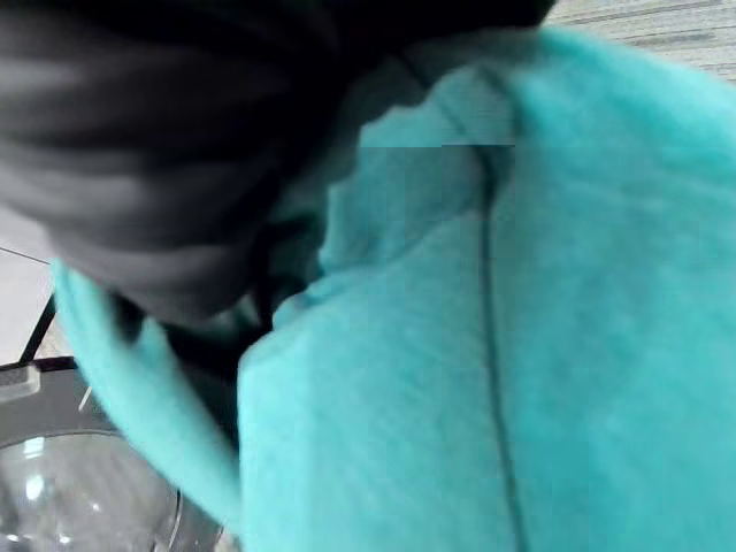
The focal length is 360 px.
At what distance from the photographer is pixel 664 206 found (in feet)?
0.21

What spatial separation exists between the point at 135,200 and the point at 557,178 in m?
0.08

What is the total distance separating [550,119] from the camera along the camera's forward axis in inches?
2.80

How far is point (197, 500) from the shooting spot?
0.08 meters

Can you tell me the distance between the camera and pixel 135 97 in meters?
0.05

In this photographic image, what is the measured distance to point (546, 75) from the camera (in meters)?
0.07

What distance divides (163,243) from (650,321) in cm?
8.5

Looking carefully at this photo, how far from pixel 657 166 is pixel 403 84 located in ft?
0.17

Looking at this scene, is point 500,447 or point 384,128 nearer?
point 500,447

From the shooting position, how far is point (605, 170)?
0.223ft

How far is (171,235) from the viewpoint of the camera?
66 millimetres

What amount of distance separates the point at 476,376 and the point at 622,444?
0.02 m

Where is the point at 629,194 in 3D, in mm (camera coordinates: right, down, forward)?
(49, -19, 66)

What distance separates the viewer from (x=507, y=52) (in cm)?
7.3

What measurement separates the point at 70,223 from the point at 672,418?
102 millimetres

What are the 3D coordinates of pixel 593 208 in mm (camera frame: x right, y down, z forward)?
(43, -16, 66)

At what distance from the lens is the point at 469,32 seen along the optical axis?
7.8 centimetres

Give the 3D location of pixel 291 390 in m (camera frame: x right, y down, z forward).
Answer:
(-0.012, 0.016, 0.063)
